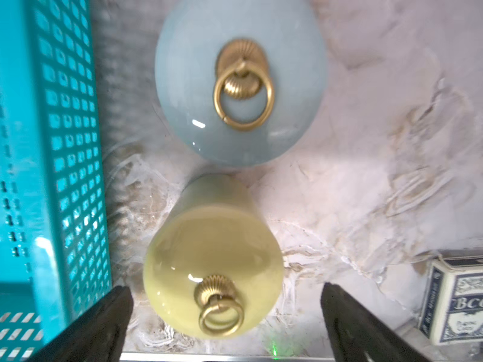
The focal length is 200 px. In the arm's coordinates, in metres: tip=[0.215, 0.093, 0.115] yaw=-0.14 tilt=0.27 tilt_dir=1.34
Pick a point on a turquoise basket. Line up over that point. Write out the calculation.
Turquoise basket: pixel (43, 243)
Going straight down, the gripper lands at: (228, 284)
Error right in the image ~ -0.093 m
Error up in the image ~ 0.019 m
Image right, in the arm's axes = (cos(yaw), sin(yaw)) = (cos(-0.14), sin(-0.14)) = (0.990, -0.140)
Image up, in the arm's axes = (-sin(yaw), cos(yaw)) = (0.140, 0.990)
Move = error right * image right + error up * image up = -0.093 * (0.990, -0.140) + 0.019 * (0.140, 0.990) = (-0.089, 0.032) m
New position = tip + move = (0.215, 0.093) + (-0.089, 0.032) = (0.126, 0.125) m
Length of the move = sqrt((-0.089)**2 + 0.032**2) = 0.095 m
Lined up already (within 0.02 m)? 0.095 >= 0.02, so no
